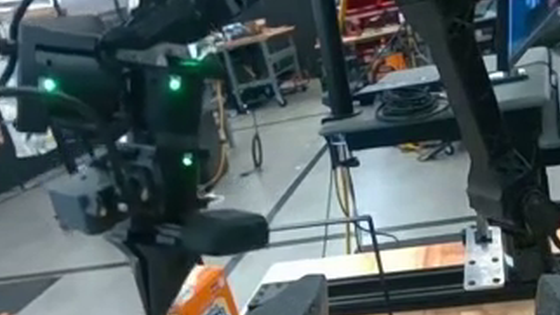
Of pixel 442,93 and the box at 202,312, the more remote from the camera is pixel 442,93.
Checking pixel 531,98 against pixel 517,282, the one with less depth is pixel 517,282.
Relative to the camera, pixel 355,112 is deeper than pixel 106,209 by 781 millimeters.
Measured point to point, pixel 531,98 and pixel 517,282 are 486 millimeters apart.
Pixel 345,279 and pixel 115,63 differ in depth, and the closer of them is pixel 115,63.
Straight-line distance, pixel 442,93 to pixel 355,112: 191 millimeters.
